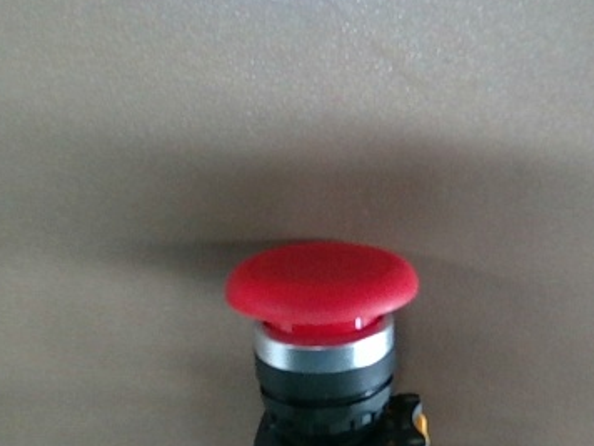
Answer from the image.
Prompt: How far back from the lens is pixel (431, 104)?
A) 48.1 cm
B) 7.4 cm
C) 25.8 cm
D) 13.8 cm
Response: D

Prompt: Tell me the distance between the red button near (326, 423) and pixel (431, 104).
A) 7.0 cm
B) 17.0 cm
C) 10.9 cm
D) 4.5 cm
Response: A

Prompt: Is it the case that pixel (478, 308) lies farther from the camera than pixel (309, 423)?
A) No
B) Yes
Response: B

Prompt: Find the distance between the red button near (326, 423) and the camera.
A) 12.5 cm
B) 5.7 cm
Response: A

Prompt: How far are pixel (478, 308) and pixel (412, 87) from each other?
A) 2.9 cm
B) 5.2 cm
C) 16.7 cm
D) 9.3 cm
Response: B

